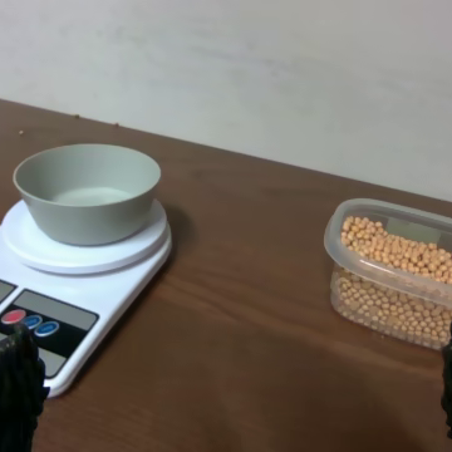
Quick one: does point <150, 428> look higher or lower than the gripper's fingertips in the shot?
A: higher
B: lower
B: lower

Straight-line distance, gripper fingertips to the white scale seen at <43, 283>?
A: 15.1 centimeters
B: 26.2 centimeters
B: 26.2 centimeters

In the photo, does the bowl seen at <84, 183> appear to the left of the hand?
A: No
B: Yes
B: Yes

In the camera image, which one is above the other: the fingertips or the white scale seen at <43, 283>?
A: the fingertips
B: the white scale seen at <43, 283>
B: the white scale seen at <43, 283>

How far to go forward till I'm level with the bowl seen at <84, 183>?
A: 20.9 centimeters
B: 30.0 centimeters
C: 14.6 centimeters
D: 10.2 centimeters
B: 30.0 centimeters

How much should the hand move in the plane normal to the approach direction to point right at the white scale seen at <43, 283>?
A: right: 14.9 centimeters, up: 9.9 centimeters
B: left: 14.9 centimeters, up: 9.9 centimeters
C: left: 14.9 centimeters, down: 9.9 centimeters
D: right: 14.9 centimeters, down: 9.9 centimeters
C: left: 14.9 centimeters, down: 9.9 centimeters

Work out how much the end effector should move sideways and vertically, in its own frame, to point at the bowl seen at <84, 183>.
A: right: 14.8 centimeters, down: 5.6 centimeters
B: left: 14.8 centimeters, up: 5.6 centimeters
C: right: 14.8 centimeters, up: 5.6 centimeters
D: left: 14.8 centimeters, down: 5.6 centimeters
D: left: 14.8 centimeters, down: 5.6 centimeters

